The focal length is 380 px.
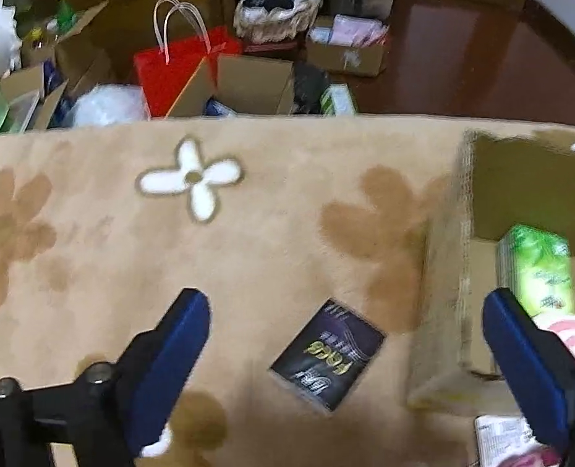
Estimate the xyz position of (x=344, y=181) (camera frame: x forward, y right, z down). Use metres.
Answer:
(0.317, 0.047, -0.043)

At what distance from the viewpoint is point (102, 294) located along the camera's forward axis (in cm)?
27.1

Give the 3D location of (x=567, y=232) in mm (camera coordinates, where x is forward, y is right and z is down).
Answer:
(234, 210, 5)

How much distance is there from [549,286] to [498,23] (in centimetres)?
182.5

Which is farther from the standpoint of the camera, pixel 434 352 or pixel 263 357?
pixel 263 357

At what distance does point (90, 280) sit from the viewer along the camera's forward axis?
27.7 cm

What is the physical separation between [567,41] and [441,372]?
1948 millimetres

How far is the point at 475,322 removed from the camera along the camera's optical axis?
0.787 ft

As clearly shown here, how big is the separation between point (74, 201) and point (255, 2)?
0.939 metres

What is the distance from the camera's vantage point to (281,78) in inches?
28.07

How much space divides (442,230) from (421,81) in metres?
1.119

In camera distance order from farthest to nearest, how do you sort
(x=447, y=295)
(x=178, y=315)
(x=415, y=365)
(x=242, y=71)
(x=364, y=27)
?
(x=364, y=27), (x=242, y=71), (x=415, y=365), (x=447, y=295), (x=178, y=315)

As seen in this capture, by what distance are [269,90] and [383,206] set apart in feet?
1.725

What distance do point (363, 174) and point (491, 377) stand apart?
0.224 m

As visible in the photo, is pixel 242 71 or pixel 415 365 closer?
pixel 415 365

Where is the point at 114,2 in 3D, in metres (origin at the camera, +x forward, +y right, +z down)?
(1.069, -0.653, -0.780)

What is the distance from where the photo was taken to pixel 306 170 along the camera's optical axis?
0.326 m

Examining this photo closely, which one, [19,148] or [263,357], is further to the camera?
[19,148]

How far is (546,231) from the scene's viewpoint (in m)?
0.241

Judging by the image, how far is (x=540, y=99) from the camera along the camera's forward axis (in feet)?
3.687

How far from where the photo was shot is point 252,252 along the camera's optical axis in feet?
0.940

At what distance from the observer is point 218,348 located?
9.75 inches

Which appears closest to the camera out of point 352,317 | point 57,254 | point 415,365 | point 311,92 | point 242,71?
point 415,365
